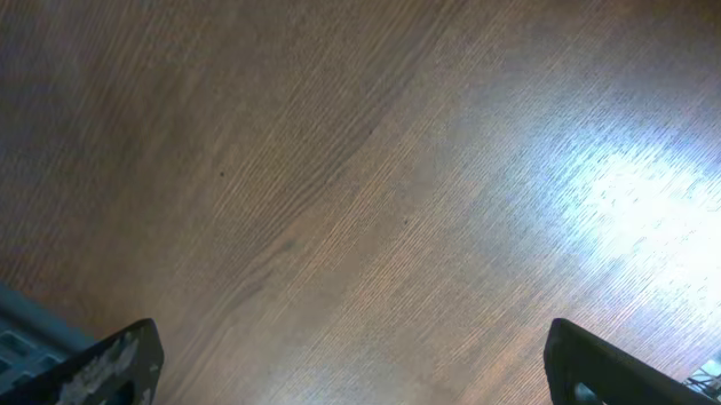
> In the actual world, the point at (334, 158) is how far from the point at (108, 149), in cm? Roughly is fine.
About 19 centimetres.
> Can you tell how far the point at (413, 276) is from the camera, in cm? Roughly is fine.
About 33 centimetres.
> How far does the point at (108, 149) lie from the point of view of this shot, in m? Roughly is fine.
About 0.30 metres.
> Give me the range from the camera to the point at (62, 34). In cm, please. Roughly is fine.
About 28 centimetres.
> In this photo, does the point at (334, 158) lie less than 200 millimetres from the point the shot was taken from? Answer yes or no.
No.
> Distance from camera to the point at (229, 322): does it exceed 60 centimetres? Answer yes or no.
No.
